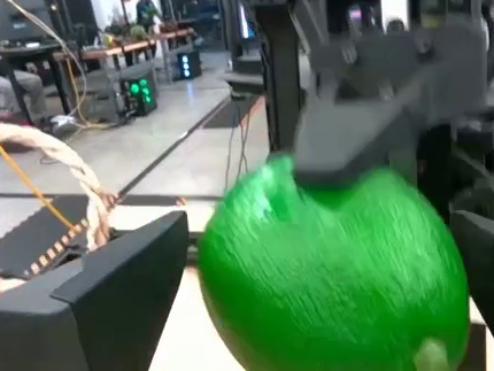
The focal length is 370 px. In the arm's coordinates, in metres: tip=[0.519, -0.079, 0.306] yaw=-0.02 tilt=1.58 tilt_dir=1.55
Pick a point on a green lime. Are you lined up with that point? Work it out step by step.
Green lime: pixel (331, 268)
Spot straight below the gripper: (316, 232)
Gap right in the picture ~ 0.002 m
Gap up in the picture ~ -0.028 m
Picture right, in the arm's axes = (cos(yaw), sin(yaw)) = (cos(-0.02), sin(-0.02)) = (1.000, -0.020)
Picture up, in the arm's axes = (-sin(yaw), cos(yaw)) = (0.020, 1.000)
Move = gap right * picture right + gap up * picture up = 0.002 * (1.000, -0.020) + (-0.028) * (0.020, 1.000) = (0.001, -0.028) m
Goal = tip + move = (0.519, -0.079) + (0.001, -0.028) = (0.520, -0.107) m
Length of the move = sqrt(0.001**2 + (-0.028)**2) = 0.028 m
Lined up (within 0.02 m)? 0.028 >= 0.02, so no
